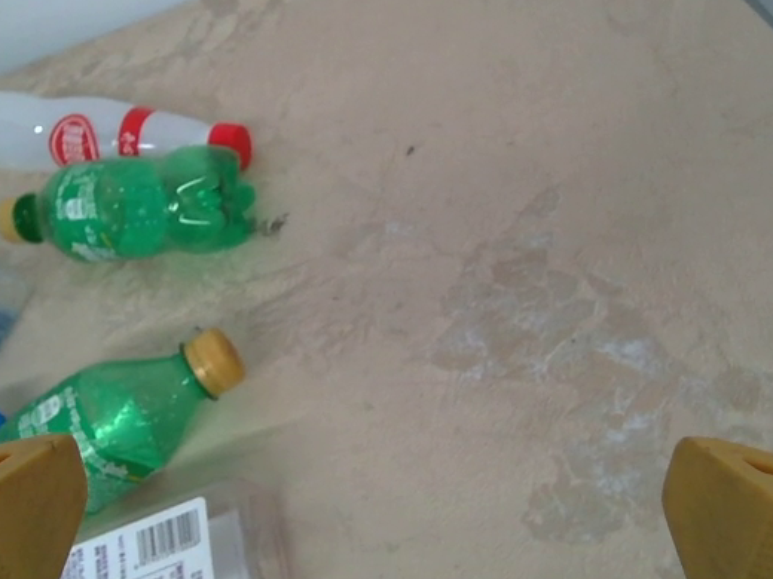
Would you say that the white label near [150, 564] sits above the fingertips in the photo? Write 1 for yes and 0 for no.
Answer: 0
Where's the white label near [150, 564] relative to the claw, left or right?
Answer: left
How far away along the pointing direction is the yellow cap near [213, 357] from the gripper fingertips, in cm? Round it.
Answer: 15
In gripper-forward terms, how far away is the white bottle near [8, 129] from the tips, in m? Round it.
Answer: 0.31
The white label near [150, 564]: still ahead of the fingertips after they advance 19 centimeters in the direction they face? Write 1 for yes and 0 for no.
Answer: 0
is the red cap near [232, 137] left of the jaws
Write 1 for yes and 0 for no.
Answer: 1
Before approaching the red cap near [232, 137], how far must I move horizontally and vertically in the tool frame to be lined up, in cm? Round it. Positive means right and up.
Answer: [-9, -3]
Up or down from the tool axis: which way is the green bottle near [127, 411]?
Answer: down
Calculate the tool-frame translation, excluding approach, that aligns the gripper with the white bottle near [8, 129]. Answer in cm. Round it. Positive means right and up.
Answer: [-25, -3]
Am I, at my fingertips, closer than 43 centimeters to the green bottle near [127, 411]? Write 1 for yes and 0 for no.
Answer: 1
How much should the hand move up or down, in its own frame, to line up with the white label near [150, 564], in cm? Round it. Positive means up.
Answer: -14
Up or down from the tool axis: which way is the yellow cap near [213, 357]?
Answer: down
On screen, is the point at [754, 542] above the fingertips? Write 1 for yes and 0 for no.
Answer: 0
